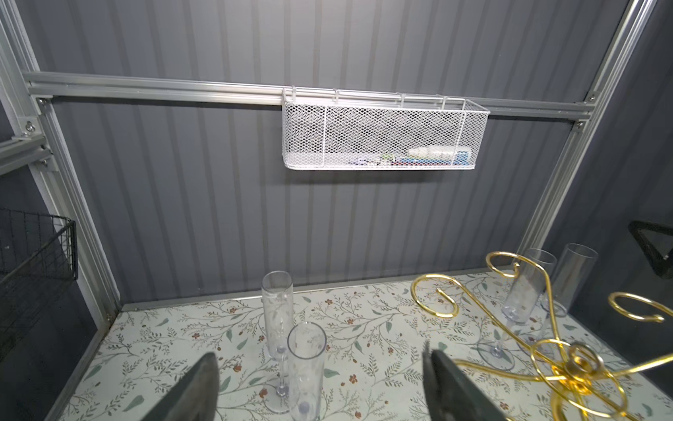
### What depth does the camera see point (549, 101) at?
approximately 69.3 cm

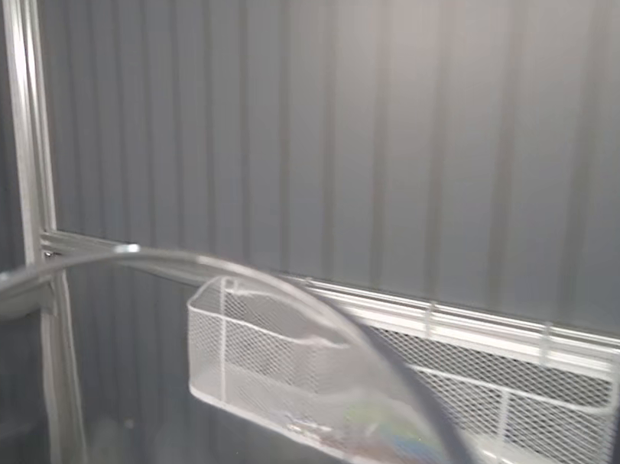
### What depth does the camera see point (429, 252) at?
approximately 61.4 cm

